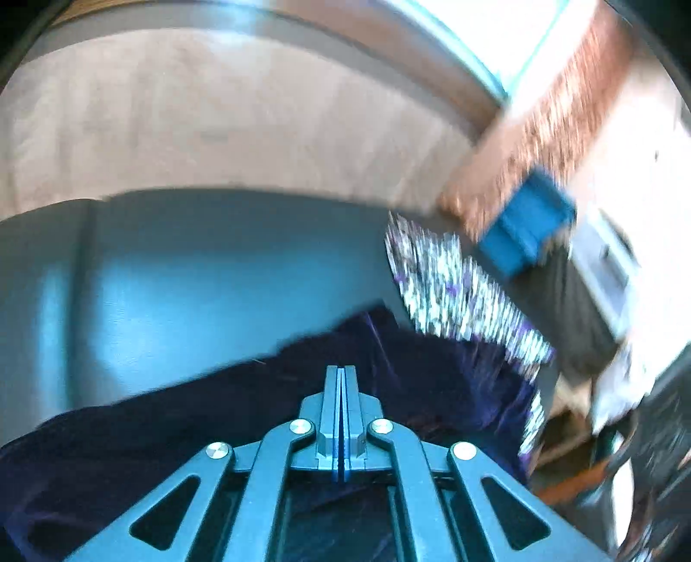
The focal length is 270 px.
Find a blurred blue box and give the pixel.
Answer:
(526, 224)

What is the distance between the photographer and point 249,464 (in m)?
0.062

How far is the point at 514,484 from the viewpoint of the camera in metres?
0.045

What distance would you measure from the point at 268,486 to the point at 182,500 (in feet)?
0.084

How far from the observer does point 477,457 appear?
0.058 m

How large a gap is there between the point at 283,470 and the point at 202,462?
0.077ft

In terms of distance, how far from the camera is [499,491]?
0.152 feet

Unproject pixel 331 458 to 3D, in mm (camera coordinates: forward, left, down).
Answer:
(67, 3, 47)

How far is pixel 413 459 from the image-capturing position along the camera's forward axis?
60mm

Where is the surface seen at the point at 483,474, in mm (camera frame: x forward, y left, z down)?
(51, -38, 47)

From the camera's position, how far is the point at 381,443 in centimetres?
7.1

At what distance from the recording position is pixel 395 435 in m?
0.072

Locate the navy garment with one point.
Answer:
[215, 432]

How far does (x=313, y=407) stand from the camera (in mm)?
93

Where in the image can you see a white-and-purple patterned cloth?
(453,285)
